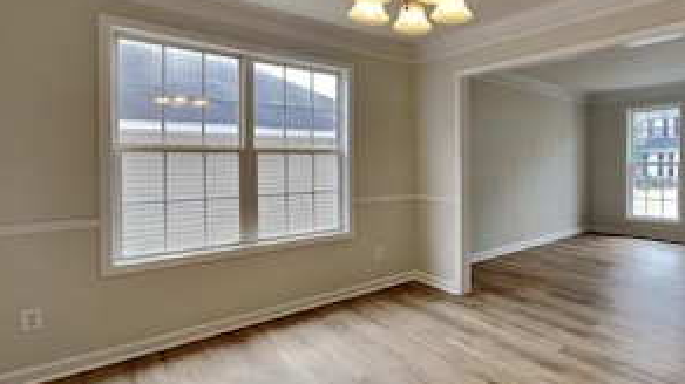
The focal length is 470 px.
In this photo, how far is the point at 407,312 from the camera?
3855 mm

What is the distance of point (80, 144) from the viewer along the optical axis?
3.29m

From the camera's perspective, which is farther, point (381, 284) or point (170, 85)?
point (381, 284)

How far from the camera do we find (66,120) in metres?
3.23

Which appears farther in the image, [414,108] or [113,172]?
[414,108]

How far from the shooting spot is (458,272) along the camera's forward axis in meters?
4.24

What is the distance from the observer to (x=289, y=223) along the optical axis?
415 centimetres

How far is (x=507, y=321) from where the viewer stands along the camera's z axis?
3460mm

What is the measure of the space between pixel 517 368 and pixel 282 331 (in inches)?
68.8

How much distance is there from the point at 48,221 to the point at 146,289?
2.26 feet

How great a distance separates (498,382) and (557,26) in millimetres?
2480

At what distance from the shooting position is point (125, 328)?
349cm

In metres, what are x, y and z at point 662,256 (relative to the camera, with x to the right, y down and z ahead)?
(4.11, 0.83, 5.13)

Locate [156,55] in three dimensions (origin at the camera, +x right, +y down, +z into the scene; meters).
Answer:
(-1.12, -0.94, 3.53)

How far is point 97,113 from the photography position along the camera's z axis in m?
3.31

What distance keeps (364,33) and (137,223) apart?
230cm

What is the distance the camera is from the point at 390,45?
14.4 ft

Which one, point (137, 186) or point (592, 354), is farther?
point (137, 186)

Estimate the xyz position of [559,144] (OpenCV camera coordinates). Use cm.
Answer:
(348, -76, 665)

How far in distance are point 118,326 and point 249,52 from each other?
2.04m

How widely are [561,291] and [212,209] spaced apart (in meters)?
3.08

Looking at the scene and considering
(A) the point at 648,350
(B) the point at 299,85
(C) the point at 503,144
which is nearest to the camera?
(A) the point at 648,350

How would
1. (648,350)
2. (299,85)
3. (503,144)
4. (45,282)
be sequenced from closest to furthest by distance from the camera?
(648,350), (45,282), (299,85), (503,144)
